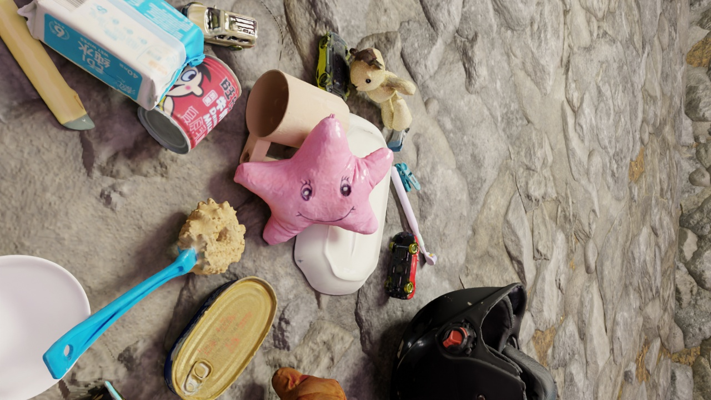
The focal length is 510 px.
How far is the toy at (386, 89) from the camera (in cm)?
73.8
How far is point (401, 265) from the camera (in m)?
0.79
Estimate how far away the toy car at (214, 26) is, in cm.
58.3
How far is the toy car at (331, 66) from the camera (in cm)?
70.6
